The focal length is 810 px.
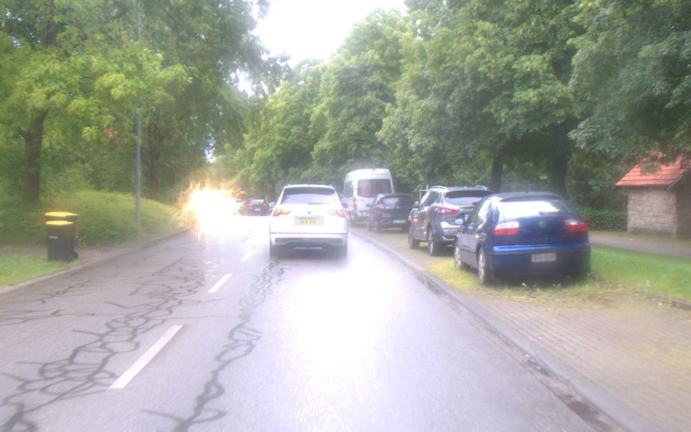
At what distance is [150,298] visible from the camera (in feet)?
38.6

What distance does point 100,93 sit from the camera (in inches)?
844

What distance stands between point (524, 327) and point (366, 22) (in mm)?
53926

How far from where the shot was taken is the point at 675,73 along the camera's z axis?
18125mm

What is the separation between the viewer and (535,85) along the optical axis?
24.7 meters

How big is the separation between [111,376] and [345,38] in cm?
5852

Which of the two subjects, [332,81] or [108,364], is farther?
[332,81]

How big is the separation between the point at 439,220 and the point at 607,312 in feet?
30.9

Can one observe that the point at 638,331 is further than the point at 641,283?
No

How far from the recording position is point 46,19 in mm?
24805

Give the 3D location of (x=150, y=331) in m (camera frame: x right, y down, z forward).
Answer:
(-2.11, 1.19, 8.85)

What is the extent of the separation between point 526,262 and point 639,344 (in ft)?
14.8

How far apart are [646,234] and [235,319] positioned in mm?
35488

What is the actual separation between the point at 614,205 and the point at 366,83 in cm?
2031

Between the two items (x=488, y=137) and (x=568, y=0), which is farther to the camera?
(x=488, y=137)

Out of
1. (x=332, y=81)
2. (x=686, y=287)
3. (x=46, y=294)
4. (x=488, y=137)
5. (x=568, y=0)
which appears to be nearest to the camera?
(x=686, y=287)

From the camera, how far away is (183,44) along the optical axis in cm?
2567

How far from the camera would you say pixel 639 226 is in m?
42.6

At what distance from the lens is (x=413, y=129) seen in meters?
28.6

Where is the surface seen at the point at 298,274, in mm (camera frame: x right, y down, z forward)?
(-854, 1008, 14918)

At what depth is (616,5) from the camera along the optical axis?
1809cm

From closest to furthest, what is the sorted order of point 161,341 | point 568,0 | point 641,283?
point 161,341 < point 641,283 < point 568,0

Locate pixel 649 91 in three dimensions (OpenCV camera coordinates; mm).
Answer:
(6261, -2436, 16707)
